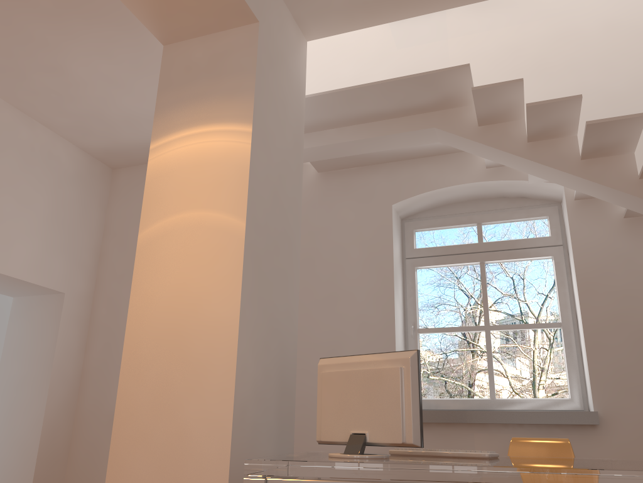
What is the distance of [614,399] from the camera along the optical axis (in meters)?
3.61

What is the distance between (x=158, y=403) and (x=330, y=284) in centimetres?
219

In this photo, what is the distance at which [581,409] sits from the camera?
3945mm

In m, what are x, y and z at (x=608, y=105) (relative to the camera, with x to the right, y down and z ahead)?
(2.18, -1.03, 4.23)

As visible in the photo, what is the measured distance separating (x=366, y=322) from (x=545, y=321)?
2530mm

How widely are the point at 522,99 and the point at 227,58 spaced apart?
1829 millimetres

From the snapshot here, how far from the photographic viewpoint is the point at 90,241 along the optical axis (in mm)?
5399

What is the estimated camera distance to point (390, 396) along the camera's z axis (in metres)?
2.23

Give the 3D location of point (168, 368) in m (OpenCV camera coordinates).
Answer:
(-0.71, 0.59, 2.60)

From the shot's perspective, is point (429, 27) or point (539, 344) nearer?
point (429, 27)

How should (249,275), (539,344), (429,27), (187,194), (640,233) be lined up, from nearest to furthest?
1. (249,275)
2. (187,194)
3. (640,233)
4. (429,27)
5. (539,344)

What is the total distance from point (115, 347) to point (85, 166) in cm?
178

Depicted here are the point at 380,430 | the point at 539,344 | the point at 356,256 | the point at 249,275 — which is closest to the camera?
the point at 380,430

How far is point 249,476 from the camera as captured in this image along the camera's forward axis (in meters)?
1.90

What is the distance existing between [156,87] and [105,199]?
68.0 inches

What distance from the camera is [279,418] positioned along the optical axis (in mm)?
2860

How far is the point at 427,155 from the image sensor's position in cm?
457

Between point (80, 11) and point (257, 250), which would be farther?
point (80, 11)

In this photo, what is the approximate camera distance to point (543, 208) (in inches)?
176

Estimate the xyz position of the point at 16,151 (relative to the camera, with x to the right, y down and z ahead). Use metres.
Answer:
(-2.56, -0.75, 4.68)

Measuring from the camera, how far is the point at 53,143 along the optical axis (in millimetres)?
5073

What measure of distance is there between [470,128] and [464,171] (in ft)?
2.23

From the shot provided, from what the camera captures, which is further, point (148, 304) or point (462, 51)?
point (462, 51)
